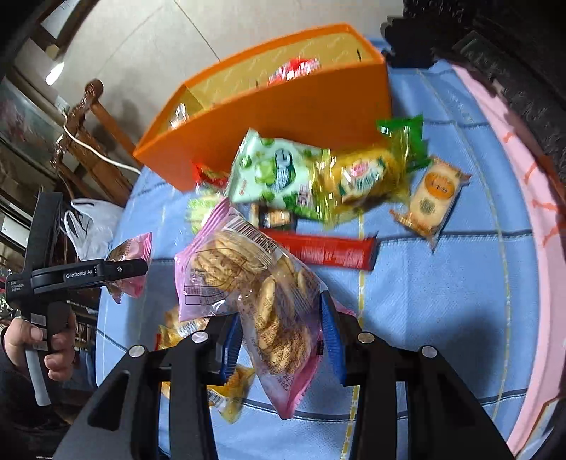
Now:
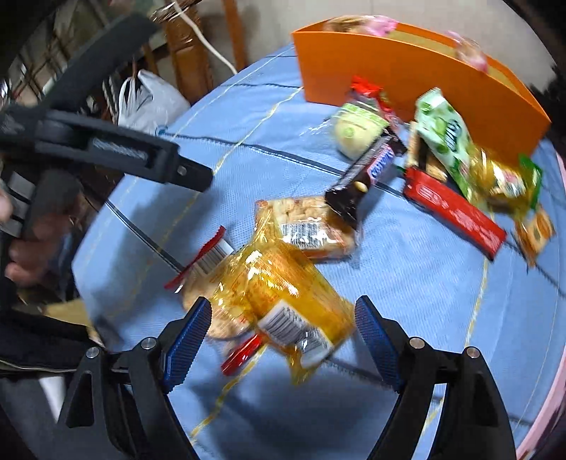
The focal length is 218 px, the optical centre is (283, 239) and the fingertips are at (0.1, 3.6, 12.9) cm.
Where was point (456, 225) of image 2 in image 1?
[309, 261]
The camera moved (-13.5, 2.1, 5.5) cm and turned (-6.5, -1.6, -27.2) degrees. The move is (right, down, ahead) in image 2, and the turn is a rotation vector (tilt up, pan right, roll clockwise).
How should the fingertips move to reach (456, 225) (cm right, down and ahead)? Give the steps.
Same point in image 1: (309, 261)
Lens distortion: too large to triangulate
Estimated depth ≈ 15.2 cm
Right of the camera ≈ 15.9 cm
Down from the camera ≈ -1.3 cm
From the fingertips = (right, down, depth) - fingertips = (15.9, -1.3, 15.2) - (0.1, 3.6, 12.9) = (15.8, -4.9, 2.3) cm
Is that point where the fingertips would close? no
